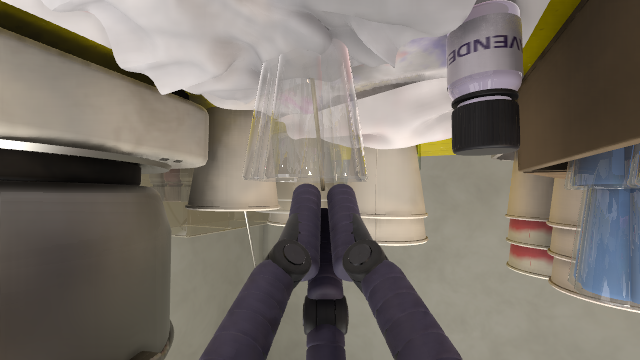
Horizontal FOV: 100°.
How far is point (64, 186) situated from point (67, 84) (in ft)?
0.138

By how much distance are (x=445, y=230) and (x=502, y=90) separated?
1343 mm

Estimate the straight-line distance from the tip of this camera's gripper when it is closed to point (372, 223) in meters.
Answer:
0.103

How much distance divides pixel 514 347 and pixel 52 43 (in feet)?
5.288

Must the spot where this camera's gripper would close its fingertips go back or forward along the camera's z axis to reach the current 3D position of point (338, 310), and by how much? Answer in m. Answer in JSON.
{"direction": "back", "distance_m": 0.030}

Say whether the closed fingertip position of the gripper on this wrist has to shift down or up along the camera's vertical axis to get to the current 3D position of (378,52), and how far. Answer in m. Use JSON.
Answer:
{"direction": "up", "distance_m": 0.062}

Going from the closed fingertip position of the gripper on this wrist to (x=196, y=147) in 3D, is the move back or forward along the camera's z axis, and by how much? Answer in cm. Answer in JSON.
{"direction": "forward", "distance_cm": 4.1}

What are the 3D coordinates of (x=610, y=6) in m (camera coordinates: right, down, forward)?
(0.082, -0.049, 0.077)

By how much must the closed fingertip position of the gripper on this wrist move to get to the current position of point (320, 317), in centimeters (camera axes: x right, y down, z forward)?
(-0.2, 3.3, -3.1)

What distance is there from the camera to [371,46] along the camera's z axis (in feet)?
0.315

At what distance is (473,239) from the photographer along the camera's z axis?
124.5cm

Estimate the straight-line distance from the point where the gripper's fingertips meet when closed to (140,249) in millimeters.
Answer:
96

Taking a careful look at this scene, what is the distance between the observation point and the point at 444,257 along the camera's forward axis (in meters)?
1.287

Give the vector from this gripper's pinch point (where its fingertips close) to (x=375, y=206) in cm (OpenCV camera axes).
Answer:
(4.3, 0.5, 9.0)

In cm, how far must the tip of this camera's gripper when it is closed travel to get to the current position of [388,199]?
10.4

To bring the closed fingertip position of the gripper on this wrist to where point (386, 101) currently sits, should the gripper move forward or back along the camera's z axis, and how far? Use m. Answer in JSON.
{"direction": "forward", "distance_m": 0.033}

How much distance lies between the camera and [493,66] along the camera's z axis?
3.49 inches

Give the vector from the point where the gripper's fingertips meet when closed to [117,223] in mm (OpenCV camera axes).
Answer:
(-98, 4, 0)

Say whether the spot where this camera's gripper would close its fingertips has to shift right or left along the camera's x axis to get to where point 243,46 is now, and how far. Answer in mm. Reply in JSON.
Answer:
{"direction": "left", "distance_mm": 31}

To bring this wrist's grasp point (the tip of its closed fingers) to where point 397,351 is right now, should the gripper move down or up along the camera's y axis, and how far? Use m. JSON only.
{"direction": "down", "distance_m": 0.024}
